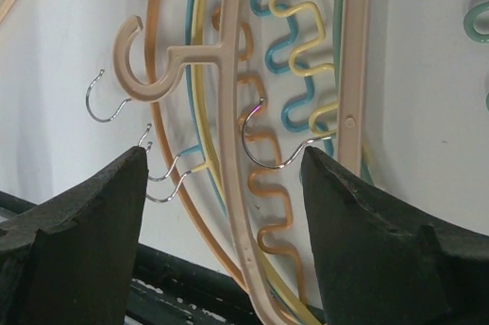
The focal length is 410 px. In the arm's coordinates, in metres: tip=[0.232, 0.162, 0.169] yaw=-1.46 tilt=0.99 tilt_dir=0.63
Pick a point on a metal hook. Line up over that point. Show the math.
Metal hook: at (254, 111)
Where the gripper would land: (356, 119)
Error right in the image ≈ -0.084 m
Error up in the image ≈ -0.001 m
Image right, in the arm's axes = (cos(yaw), sin(yaw)) = (cos(-1.46), sin(-1.46)) = (0.111, -0.994)
Image up, in the arm's axes = (-sin(yaw), cos(yaw)) = (0.994, 0.111)
Move = error right × image right + error up × image up = -0.084 × (0.111, -0.994) + (-0.001) × (0.994, 0.111) = (-0.010, 0.083) m
Target = tip + move = (0.232, 0.162) + (-0.010, 0.083) = (0.222, 0.245) m
Distance to move = √((-0.010)² + 0.083²) = 0.084 m
Lined up already (within 0.02 m)? 0.084 ≥ 0.02, so no
